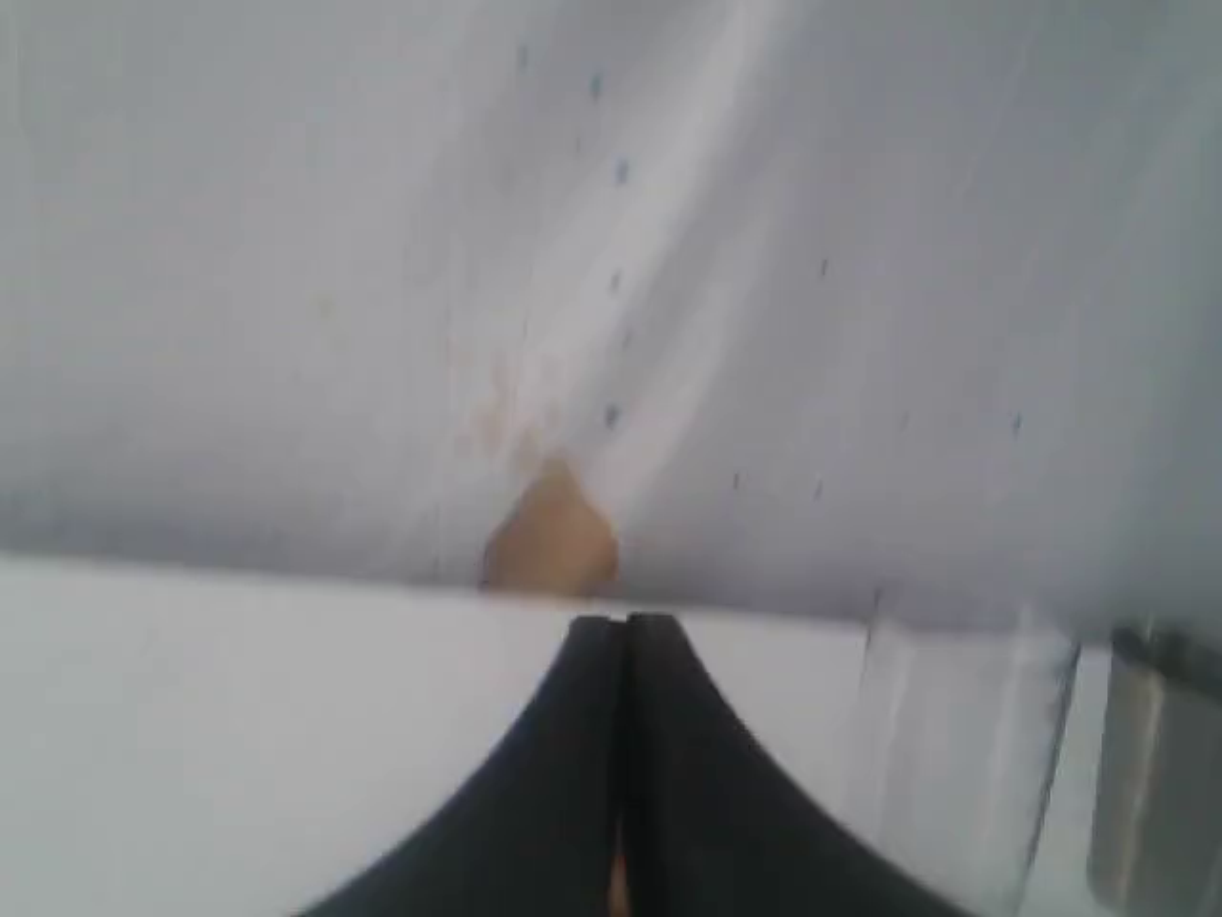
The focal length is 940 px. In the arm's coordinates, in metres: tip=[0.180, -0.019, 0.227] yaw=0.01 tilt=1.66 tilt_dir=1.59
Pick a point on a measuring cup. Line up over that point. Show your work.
Measuring cup: pixel (955, 755)
Spot straight below the gripper: below the image
Gap right in the image ≈ 0.157 m
Gap up in the image ≈ 0.223 m
Image right, in the arm's axes = (cos(yaw), sin(yaw)) = (cos(0.01), sin(0.01)) = (1.000, 0.010)
Image up, in the arm's axes = (-sin(yaw), cos(yaw)) = (-0.010, 1.000)
Move = gap right × image right + gap up × image up = 0.157 × (1.000, 0.010) + 0.223 × (-0.010, 1.000) = (0.155, 0.225) m
New position = tip + move = (0.180, -0.019) + (0.155, 0.225) = (0.335, 0.206) m
Length of the move = √(0.155² + 0.225²) = 0.273 m
Lined up already (within 0.02 m)? 0.273 ≥ 0.02, so no
